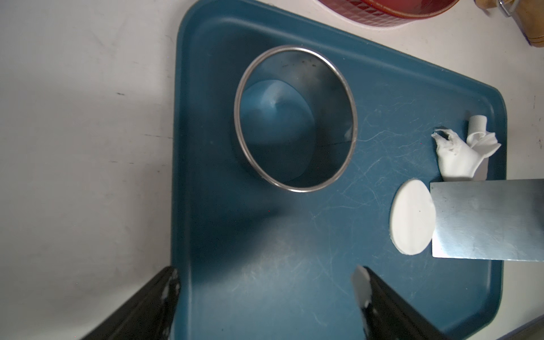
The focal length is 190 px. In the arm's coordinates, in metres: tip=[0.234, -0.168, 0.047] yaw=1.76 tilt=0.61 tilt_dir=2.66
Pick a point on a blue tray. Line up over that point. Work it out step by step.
Blue tray: at (269, 248)
Spot straight below the gripper: (248, 247)
Gap right in the image: about 0.015 m
Gap up in the image: about -0.003 m
Image right, in the arm's axes = (cos(yaw), sin(yaw)) = (cos(1.76), sin(1.76)) = (-0.188, 0.982)
Image up, in the arm's axes = (-sin(yaw), cos(yaw)) = (-0.982, -0.188)
Move = gap right * image right + gap up * image up = 0.015 * (-0.188, 0.982) + (-0.003) * (-0.982, -0.188) = (0.000, 0.015) m
Target = tip + move = (0.234, -0.168) + (0.000, 0.015) = (0.234, -0.153) m
Length of the move = sqrt(0.000^2 + 0.015^2) = 0.015 m
Lined up to begin with (within 0.02 m)? 0.015 < 0.02, so yes
